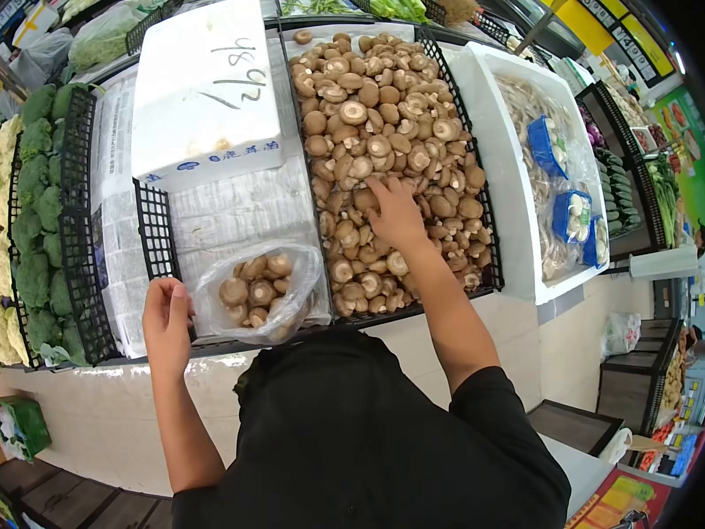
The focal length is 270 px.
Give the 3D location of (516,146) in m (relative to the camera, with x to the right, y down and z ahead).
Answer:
(0.341, -0.240, 0.445)

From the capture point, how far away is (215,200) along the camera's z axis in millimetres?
513

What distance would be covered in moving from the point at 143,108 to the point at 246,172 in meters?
0.260

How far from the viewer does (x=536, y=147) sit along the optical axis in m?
0.455

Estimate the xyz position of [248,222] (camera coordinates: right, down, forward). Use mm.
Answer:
(-213, -89, 530)

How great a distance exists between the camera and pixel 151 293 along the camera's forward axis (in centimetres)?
25.7

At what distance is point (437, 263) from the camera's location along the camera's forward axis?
1.315ft

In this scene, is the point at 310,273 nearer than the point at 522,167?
Yes

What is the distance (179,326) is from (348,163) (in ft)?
1.238

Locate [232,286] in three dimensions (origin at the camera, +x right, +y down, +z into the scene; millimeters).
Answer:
(-192, 35, 405)

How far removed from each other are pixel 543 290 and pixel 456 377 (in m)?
0.312

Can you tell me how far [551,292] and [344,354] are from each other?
1.546ft

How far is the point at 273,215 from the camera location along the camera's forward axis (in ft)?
1.793

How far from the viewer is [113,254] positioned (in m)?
0.413

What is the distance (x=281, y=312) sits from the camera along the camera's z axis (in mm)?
371

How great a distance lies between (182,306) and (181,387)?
107mm

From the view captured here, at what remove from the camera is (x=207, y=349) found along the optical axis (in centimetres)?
46.6

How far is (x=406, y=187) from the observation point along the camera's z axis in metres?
0.470

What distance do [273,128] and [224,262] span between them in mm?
221
